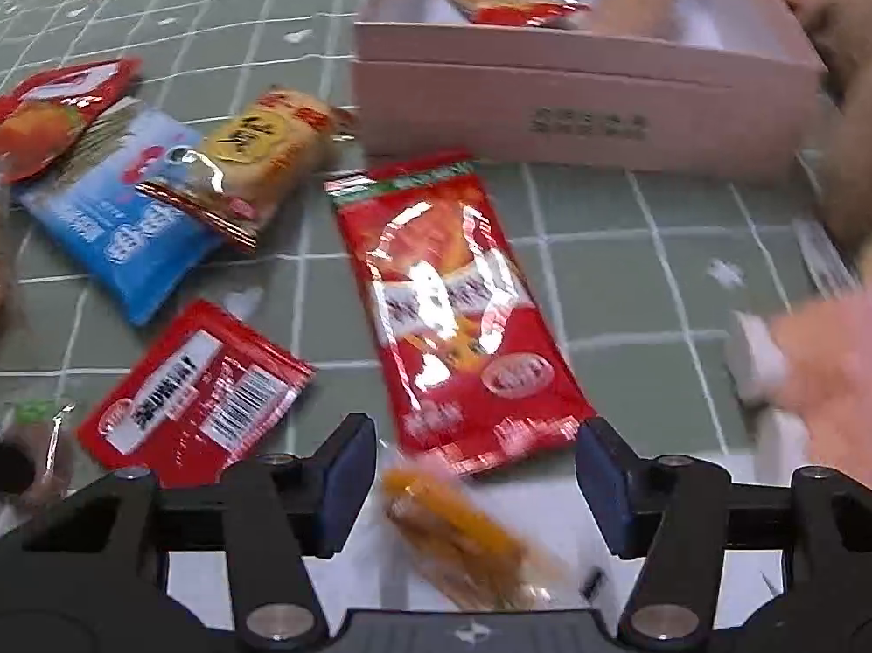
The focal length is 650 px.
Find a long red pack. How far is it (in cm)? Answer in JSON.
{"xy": [454, 298], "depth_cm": 22.9}
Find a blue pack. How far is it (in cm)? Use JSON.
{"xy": [125, 210], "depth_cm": 24.9}
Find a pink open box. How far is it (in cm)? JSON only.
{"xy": [579, 106], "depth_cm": 26.1}
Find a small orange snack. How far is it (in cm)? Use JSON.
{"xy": [456, 539], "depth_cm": 17.1}
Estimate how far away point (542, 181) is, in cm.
28.0
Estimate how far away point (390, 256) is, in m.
0.24
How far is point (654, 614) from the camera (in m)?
0.06
